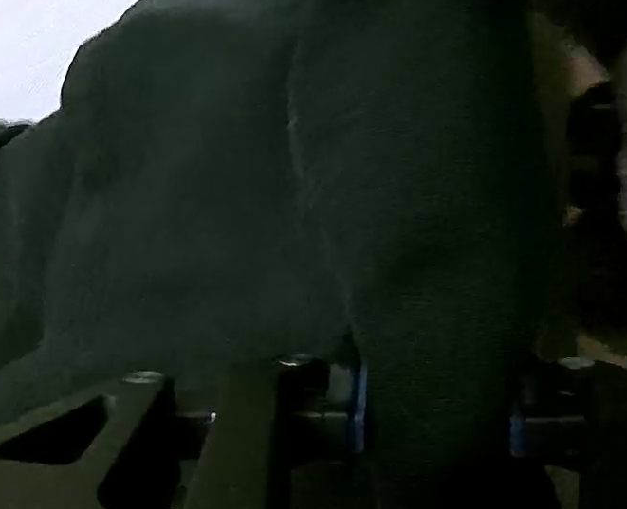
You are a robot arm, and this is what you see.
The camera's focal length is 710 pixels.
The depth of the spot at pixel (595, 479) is 0.07 m.
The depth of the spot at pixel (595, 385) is 0.10 m.
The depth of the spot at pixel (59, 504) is 0.07 m.
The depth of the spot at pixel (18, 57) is 0.55 m.
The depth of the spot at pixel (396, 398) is 0.12 m.
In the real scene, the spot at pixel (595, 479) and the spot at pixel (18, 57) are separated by 0.58 m, point to point.
